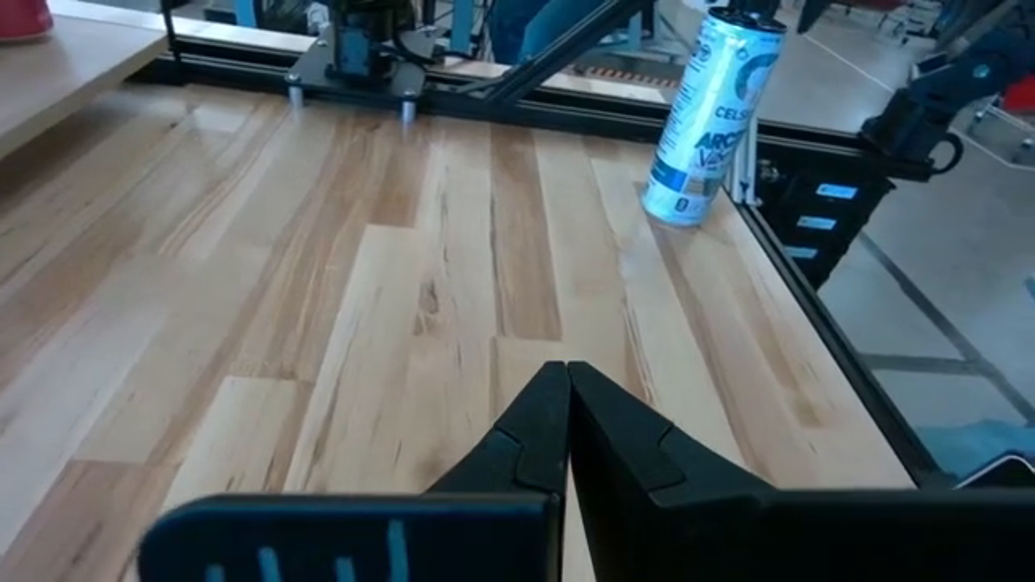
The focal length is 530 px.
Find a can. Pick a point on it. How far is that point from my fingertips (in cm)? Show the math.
Where the fingertips would meet: pixel (569, 387), depth ~ 11.0 cm
Can: pixel (735, 57), depth ~ 34.9 cm
Ahead = object depth - fingertip depth = 34.9 - 11.0 = 23.9 cm
Right of the fingertips ~ 13.3 cm
Down from the fingertips ~ -17.9 cm
Straight-line distance = sqrt(ahead**2 + right**2 + down**2) = sqrt(23.9**2 + 13.3**2 + (-17.9)**2) = 32.7 cm
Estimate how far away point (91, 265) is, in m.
0.30
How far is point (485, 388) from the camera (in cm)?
28.0
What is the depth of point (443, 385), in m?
0.28
